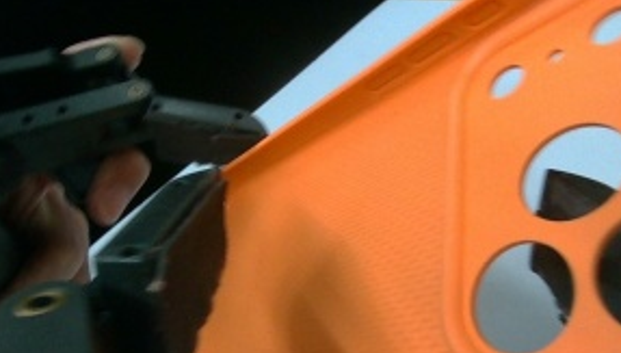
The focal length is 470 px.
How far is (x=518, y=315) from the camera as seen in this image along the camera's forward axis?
0.220 meters

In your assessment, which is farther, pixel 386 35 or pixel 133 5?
pixel 133 5

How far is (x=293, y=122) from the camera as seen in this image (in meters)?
0.120

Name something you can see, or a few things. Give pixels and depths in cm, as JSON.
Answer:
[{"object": "case", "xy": [524, 217], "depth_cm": 6.4}]

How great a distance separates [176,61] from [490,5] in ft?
3.234

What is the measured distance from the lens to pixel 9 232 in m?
0.175

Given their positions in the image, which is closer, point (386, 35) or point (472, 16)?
point (472, 16)

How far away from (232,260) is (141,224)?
4.1cm

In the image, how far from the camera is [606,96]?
0.062 m

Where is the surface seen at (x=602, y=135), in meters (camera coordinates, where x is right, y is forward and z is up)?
(0.172, 0.268, 0.024)

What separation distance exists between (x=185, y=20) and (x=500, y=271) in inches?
35.55

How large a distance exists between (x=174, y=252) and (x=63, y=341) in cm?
2.4

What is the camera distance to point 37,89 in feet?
0.504

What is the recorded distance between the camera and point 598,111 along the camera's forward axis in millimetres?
62

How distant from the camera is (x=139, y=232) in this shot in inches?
3.77

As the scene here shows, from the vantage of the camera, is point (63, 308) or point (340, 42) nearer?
point (63, 308)

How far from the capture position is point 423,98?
8.8 cm

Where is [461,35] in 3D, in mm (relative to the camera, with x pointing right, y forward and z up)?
(27, 83, 25)
